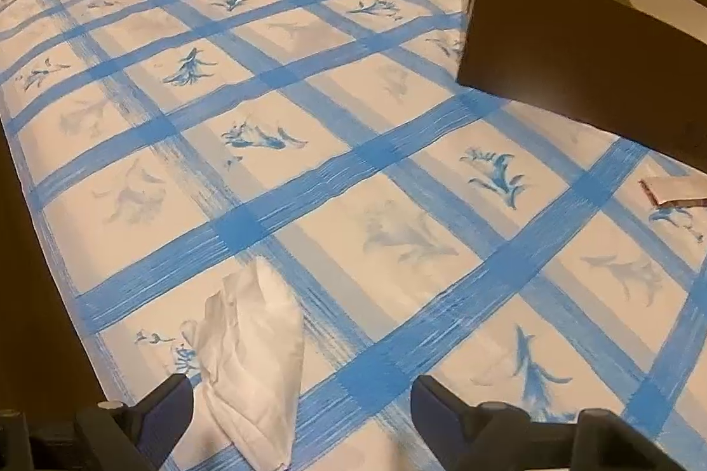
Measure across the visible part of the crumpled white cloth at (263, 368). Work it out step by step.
Actual size ≈ 4.9 cm
Endpoints: (196, 364), (302, 371)
Size in the image = √((302 − 196)² + (371 − 364)²) = 106 px
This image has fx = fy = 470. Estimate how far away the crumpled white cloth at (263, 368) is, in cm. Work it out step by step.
Depth = focal length × actual size / size in the image = 470 × 4.9 / 106 = 21.7 cm
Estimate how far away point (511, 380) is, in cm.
21.6
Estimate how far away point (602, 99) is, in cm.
31.8
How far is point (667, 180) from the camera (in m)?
0.30
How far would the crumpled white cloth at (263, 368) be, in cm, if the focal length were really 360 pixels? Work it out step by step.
Depth = focal length × actual size / size in the image = 360 × 4.9 / 106 = 16.6 cm
